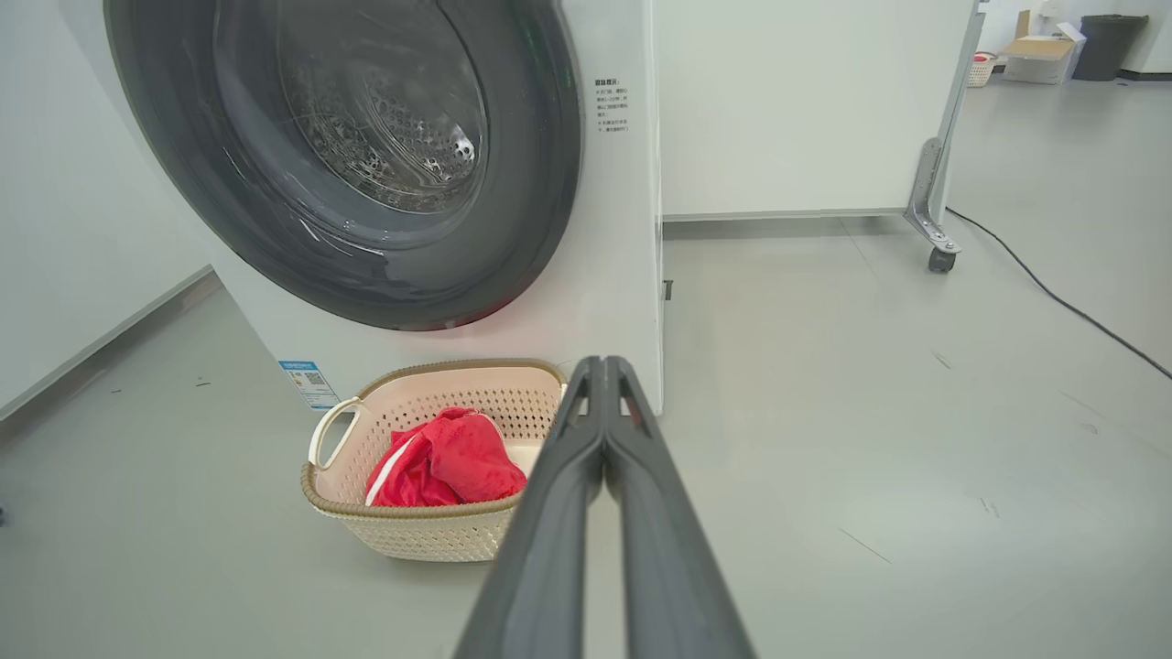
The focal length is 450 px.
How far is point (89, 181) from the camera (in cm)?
87.7
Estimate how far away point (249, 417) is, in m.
0.765
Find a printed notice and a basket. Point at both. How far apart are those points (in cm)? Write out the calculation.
Printed notice: pixel (303, 372), depth ~ 65.8 cm
Basket: pixel (515, 387), depth ~ 59.4 cm
Difference across the image ~ 32.3 cm
Depth difference = 65.8 - 59.4 = 6.4 cm
Straight-line distance = sqrt(difference across the image**2 + depth difference**2) = sqrt(32.3**2 + 6.4**2) = 32.9 cm
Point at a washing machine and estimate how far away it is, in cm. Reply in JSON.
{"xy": [400, 143], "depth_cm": 47.6}
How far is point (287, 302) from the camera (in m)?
0.579
